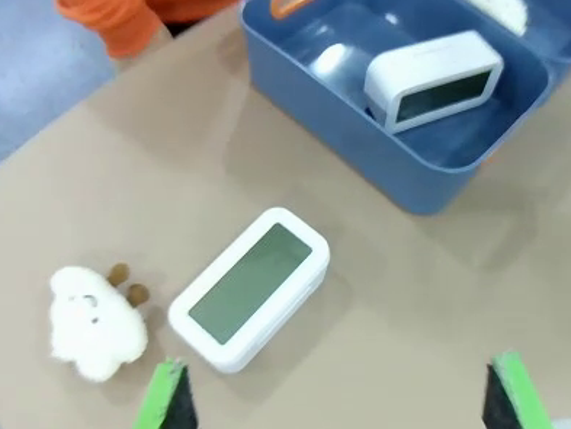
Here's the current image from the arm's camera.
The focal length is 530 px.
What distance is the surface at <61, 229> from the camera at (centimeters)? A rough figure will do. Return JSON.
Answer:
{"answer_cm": 49}
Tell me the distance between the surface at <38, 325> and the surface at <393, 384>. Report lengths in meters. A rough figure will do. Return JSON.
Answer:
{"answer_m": 0.32}
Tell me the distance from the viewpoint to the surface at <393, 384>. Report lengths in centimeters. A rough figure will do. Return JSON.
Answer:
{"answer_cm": 42}
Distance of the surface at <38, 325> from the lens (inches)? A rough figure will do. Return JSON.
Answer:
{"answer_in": 17}
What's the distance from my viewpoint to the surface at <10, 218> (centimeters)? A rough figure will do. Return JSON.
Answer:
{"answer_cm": 49}
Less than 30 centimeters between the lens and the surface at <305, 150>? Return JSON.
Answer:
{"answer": false}
